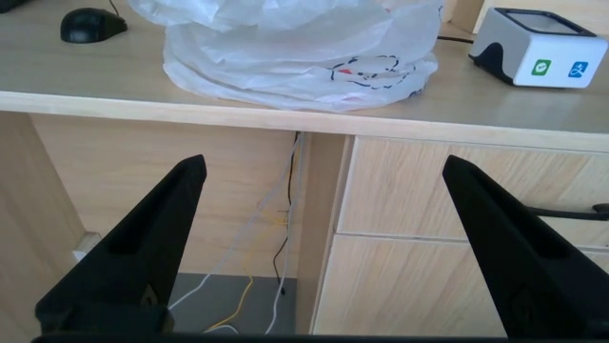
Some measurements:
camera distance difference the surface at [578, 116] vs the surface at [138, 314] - 23.7 centimeters
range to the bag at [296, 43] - 23.0 centimeters
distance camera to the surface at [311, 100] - 26.3 centimeters
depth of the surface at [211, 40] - 22.5 centimeters
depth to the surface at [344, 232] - 36.8 centimeters
